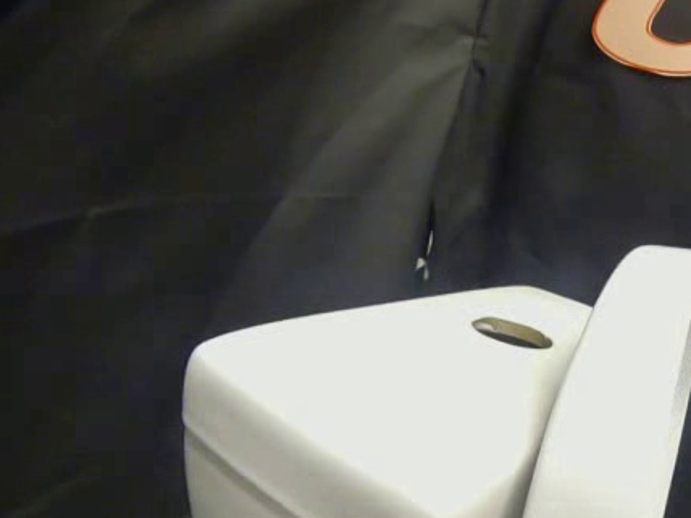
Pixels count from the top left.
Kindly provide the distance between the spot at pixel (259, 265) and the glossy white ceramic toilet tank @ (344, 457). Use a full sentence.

As the crow flies, the spot at pixel (259, 265) to the glossy white ceramic toilet tank @ (344, 457) is 38.2 inches.

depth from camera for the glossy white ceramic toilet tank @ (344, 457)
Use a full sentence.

The glossy white ceramic toilet tank @ (344, 457) is at a depth of 6.2 inches.

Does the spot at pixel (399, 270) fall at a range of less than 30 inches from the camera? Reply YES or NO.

NO

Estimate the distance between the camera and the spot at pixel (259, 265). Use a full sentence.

The distance between the camera and the spot at pixel (259, 265) comes out to 43.6 inches.

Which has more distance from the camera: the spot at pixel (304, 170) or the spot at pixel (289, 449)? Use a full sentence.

Between the spot at pixel (289, 449) and the spot at pixel (304, 170), the more distant from the lens is the spot at pixel (304, 170).

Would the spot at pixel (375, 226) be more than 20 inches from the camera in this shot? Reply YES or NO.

YES

